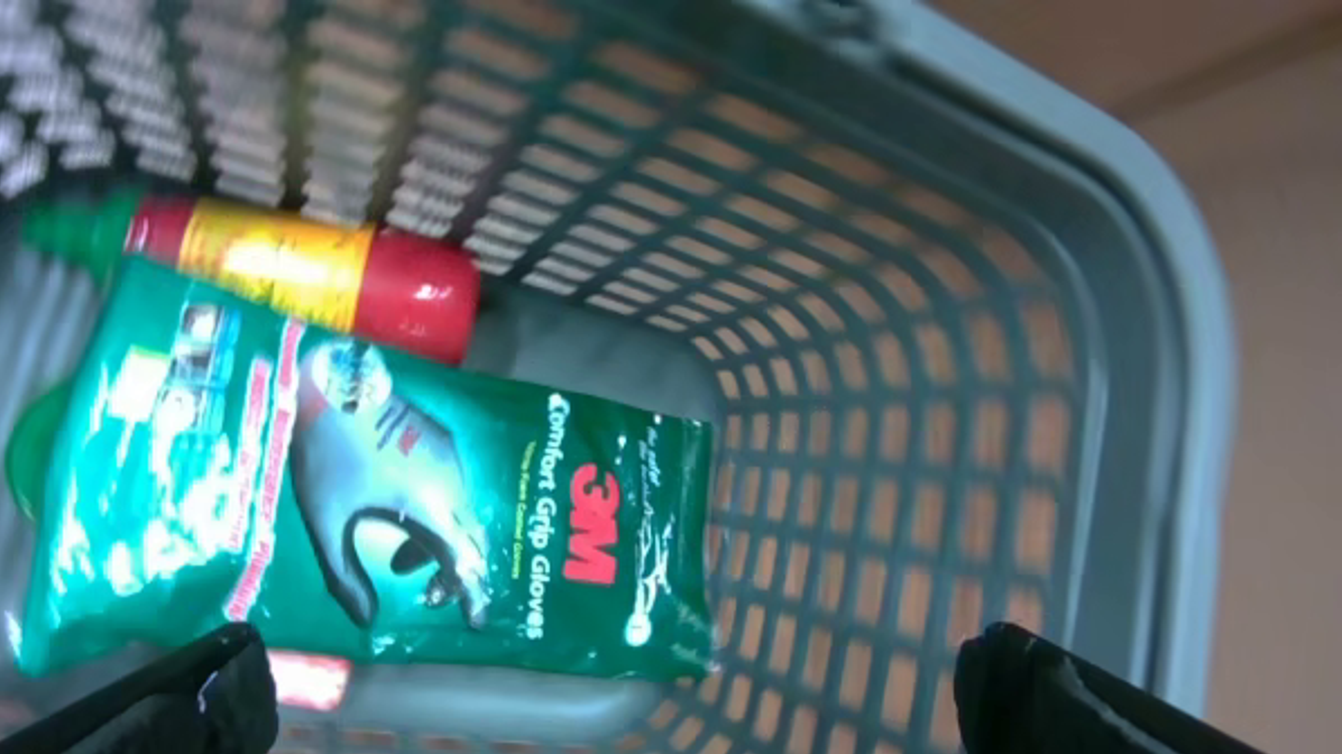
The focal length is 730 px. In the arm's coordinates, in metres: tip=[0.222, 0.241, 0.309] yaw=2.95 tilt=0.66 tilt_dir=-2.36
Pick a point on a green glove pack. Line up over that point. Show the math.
Green glove pack: pixel (281, 479)
Spot straight below the gripper: (397, 519)
Error right in the picture ≈ -0.047 m
Error up in the picture ≈ 0.017 m
Picture right, in the arm's axes = (cos(yaw), sin(yaw)) = (cos(2.95), sin(2.95)) = (-0.982, 0.190)
Picture up, in the arm's axes = (-sin(yaw), cos(yaw)) = (-0.190, -0.982)
Move = error right × picture right + error up × picture up = -0.047 × (-0.982, 0.190) + 0.017 × (-0.190, -0.982) = (0.043, -0.026) m
Goal = tip + move = (0.222, 0.241) + (0.043, -0.026) = (0.265, 0.215) m
Distance to move = √(0.043² + (-0.026)²) = 0.050 m
Lined up before the move (within 0.02 m)? 0.050 ≥ 0.02, so no
